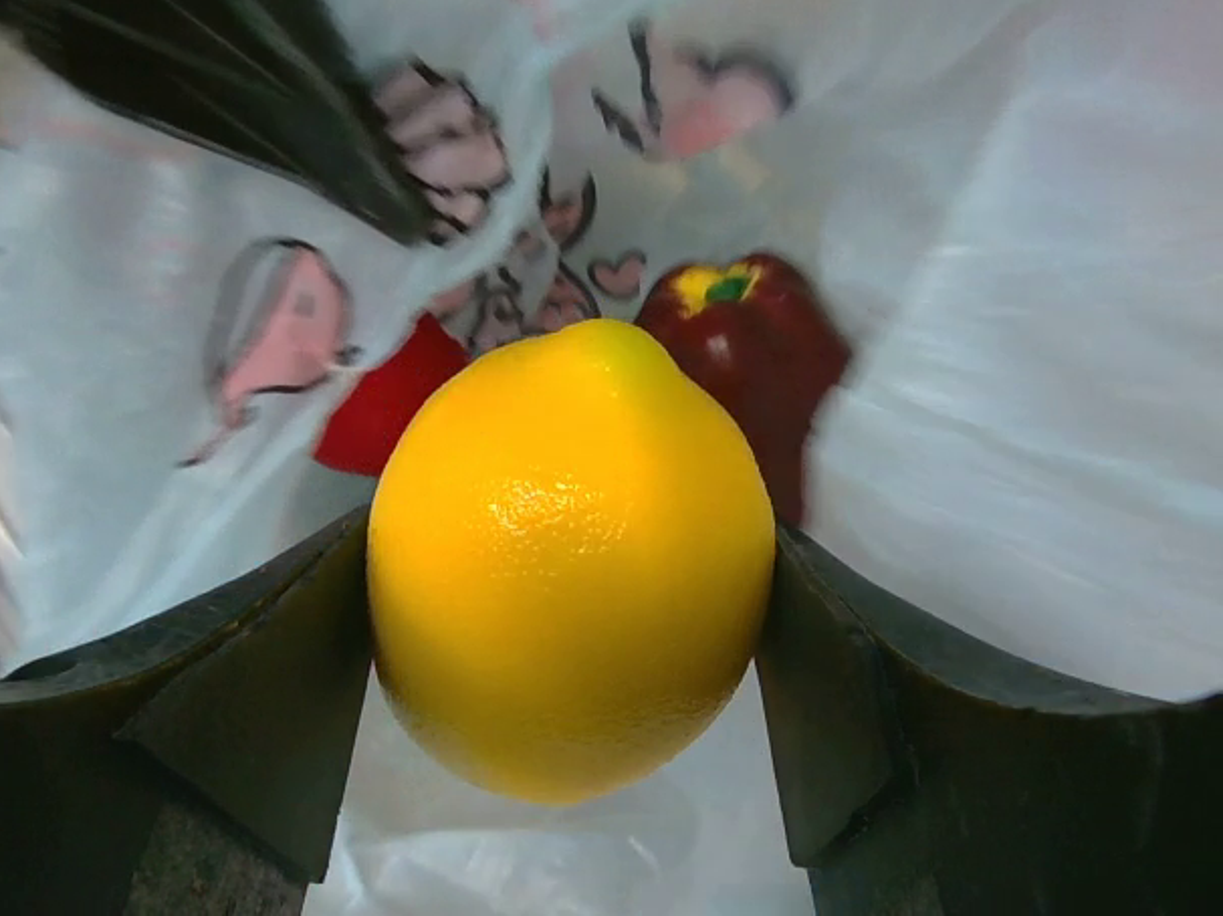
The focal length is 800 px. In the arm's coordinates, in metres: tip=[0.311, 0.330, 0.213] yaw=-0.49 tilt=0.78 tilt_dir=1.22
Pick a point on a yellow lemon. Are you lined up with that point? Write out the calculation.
Yellow lemon: pixel (568, 553)
Going straight down, the gripper lands at: (564, 526)
Error right in the picture ≈ 0.009 m
Error up in the picture ≈ 0.007 m, after correcting for the viewing angle (in raw pixels, the point is below the landing spot)
Picture right, in the arm's axes = (cos(yaw), sin(yaw)) = (cos(-0.49), sin(-0.49)) = (0.882, -0.471)
Picture up, in the arm's axes = (-sin(yaw), cos(yaw)) = (0.471, 0.882)
Move = error right × picture right + error up × picture up = 0.009 × (0.882, -0.471) + 0.007 × (0.471, 0.882) = (0.011, 0.002) m
New position = tip + move = (0.311, 0.330) + (0.011, 0.002) = (0.322, 0.332) m
Distance to move = √(0.011² + 0.002²) = 0.011 m
Lined up (within 0.02 m)? 0.011 < 0.02, so yes
